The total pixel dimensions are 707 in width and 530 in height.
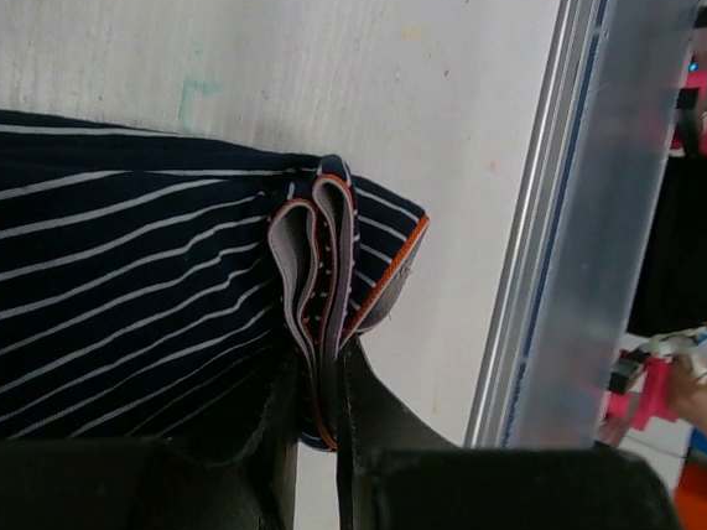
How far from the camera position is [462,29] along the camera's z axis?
0.199 meters

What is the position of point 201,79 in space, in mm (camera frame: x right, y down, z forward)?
(-35, -43, 111)

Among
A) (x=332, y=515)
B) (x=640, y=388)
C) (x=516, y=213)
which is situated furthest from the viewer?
(x=640, y=388)

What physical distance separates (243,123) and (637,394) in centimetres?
98.2

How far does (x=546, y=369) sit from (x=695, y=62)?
2.098 feet

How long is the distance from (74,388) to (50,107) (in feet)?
0.175

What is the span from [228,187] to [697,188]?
1.062 m

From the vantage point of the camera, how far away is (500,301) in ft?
0.988

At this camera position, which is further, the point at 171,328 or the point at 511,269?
the point at 511,269

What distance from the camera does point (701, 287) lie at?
0.923 metres

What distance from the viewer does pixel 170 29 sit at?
0.337 ft

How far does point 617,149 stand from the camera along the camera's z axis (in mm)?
457

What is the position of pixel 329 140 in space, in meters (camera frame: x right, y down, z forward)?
(-0.007, -0.039, 0.150)

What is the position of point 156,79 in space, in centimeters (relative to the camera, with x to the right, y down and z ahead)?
(-4.3, -4.0, 10.3)

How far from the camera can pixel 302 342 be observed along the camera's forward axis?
0.120 m

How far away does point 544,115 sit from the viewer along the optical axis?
29.3 centimetres

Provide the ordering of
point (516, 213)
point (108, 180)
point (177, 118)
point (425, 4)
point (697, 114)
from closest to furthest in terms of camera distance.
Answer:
point (108, 180)
point (177, 118)
point (425, 4)
point (516, 213)
point (697, 114)

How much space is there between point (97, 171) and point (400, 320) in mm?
145

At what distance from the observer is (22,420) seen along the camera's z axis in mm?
86

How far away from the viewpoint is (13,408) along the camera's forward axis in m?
0.084

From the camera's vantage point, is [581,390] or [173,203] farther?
[581,390]

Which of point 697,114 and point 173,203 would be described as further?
point 697,114

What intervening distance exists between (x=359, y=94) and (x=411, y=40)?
0.036m
